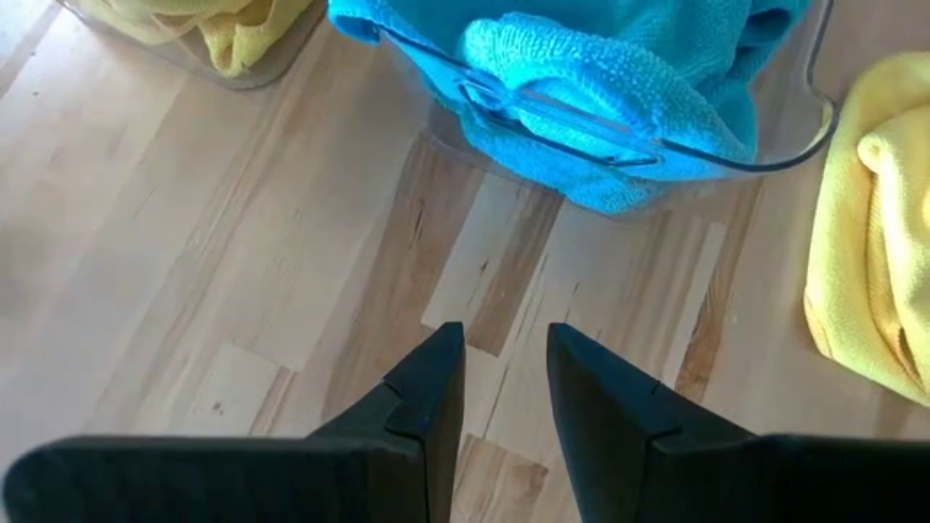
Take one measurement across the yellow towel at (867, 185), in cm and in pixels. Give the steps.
Physical size ≈ 16.2 cm
Endpoints: (867, 73), (867, 375)
Size in the image = 375 − 73 = 302 px
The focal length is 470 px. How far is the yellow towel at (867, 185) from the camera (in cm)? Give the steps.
Depth = focal length × physical size ÷ size in the image = 470 × 16.2 ÷ 302 = 25.2 cm
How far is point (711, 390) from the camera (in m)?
0.24
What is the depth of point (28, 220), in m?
0.25
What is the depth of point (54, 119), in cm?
25.8
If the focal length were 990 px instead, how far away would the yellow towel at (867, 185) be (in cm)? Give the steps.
Depth = focal length × physical size ÷ size in the image = 990 × 16.2 ÷ 302 = 53.1 cm
